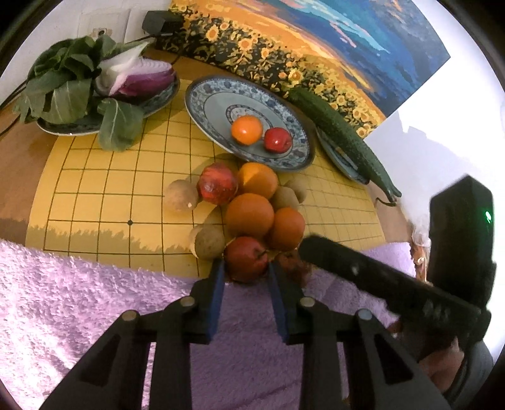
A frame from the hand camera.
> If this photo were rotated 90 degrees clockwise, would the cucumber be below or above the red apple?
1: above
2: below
2
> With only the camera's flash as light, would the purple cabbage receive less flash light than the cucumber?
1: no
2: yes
1
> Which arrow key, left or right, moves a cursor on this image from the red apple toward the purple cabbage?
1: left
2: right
1
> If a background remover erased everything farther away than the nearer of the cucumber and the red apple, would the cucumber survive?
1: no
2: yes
1
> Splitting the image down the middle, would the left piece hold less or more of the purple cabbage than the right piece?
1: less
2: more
2
